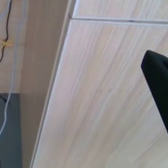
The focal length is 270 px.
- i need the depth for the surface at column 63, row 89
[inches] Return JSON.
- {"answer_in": 21.6}
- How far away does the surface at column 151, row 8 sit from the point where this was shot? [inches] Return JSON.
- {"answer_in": 17.1}
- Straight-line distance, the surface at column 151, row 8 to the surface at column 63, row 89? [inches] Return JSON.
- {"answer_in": 8.5}
